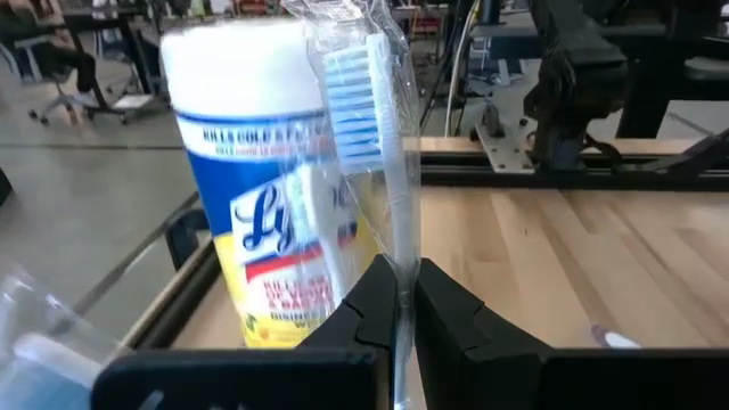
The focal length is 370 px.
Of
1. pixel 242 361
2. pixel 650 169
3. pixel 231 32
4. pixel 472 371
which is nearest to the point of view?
pixel 242 361

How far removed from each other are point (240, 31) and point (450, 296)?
10.7 centimetres

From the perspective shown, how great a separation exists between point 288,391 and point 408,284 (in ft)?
0.19

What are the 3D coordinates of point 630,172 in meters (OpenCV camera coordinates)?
(0.302, -0.041, 0.419)

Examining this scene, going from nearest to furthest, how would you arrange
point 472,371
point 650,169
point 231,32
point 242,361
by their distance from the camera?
1. point 242,361
2. point 472,371
3. point 231,32
4. point 650,169

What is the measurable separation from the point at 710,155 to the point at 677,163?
0.03m

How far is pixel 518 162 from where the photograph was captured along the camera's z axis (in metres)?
0.44

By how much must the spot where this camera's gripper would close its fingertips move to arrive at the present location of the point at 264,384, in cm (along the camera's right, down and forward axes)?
(-2.0, -0.2, -7.4)

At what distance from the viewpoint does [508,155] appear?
45.4cm

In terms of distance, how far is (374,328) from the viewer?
6.4 cm

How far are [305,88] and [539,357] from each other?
0.11 m

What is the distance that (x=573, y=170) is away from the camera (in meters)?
0.42

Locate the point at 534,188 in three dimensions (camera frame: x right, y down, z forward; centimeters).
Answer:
(19.8, -2.4, 43.6)

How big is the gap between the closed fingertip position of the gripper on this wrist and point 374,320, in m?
0.04

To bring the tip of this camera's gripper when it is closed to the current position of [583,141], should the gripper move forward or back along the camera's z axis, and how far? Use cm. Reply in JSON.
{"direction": "forward", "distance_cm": 32.0}

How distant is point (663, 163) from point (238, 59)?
492 mm

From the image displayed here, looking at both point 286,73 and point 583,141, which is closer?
point 286,73

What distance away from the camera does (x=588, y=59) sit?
347 millimetres

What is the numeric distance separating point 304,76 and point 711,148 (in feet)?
1.61

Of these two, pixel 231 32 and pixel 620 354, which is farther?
pixel 231 32

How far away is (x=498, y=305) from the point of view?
289 millimetres

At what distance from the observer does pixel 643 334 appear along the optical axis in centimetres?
26.2

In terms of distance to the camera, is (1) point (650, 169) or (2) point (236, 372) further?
(1) point (650, 169)

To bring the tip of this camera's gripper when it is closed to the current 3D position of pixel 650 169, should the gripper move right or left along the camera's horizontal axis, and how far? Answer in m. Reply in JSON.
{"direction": "right", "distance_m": 0.316}

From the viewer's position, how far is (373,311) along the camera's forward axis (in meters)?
0.07

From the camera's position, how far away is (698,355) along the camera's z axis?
35 millimetres

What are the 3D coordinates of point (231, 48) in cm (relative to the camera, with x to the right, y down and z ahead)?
(-4.5, -5.3, 12.1)
